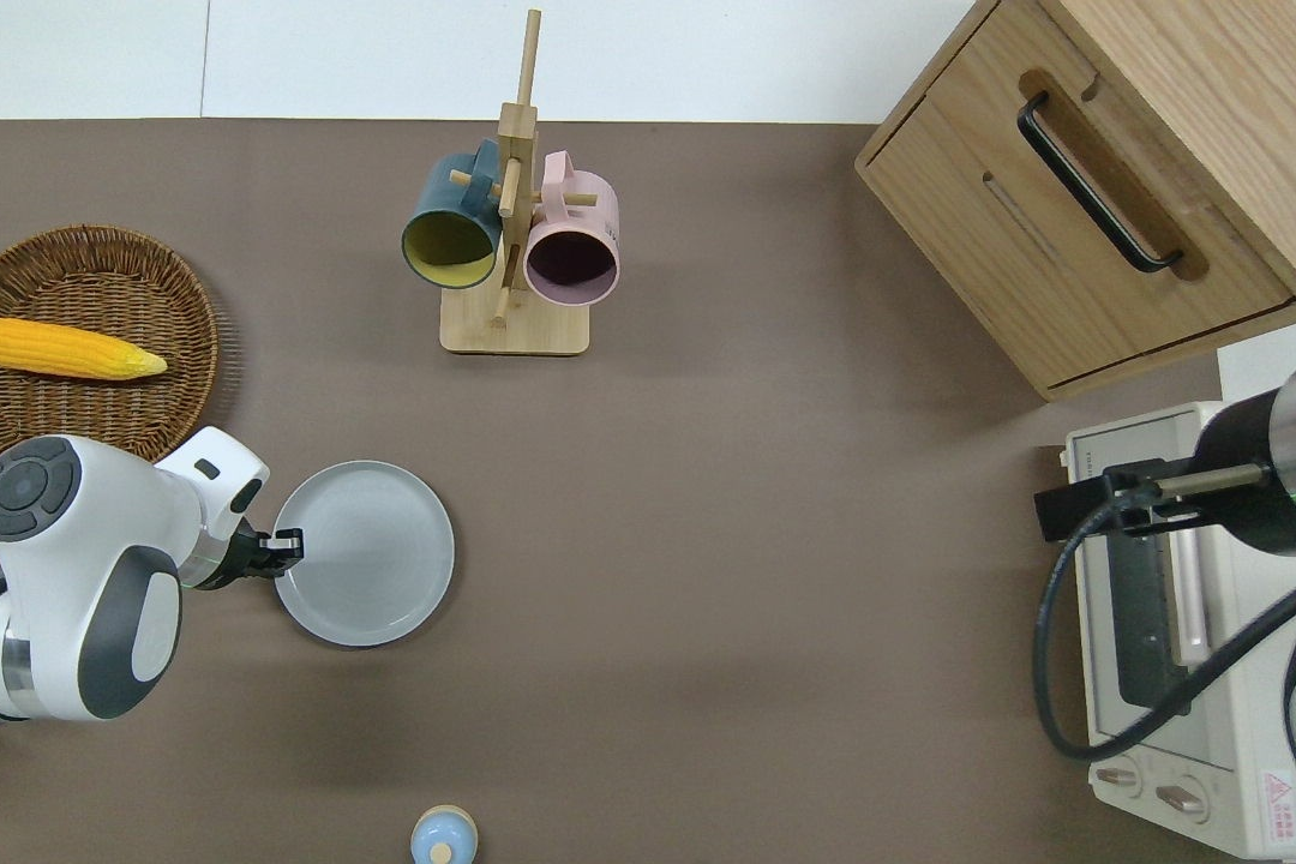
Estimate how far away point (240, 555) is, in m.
0.692
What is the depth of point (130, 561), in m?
0.529
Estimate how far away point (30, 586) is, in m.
0.494
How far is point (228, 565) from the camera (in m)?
0.681
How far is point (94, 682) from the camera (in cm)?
50.3
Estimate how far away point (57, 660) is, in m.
0.497
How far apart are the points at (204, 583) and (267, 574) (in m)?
0.136
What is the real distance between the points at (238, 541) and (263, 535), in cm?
4.6
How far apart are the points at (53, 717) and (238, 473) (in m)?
0.205
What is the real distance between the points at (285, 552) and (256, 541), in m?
0.043
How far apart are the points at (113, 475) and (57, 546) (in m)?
0.054
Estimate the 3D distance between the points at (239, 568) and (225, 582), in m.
0.017
